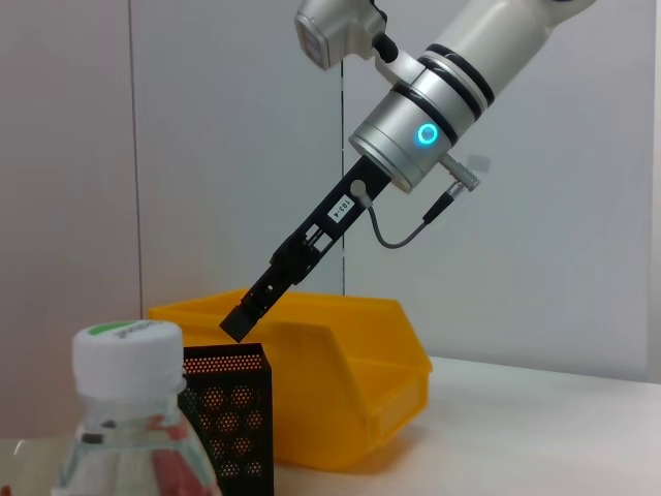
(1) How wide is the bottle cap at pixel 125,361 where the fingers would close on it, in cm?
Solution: I'd put it at 3.1 cm.
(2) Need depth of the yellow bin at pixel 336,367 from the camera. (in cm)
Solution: About 47.2 cm from the camera.
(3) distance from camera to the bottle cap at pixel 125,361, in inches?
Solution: Roughly 7.1 in.
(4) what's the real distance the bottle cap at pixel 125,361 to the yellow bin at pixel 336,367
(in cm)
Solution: They're about 30.4 cm apart.
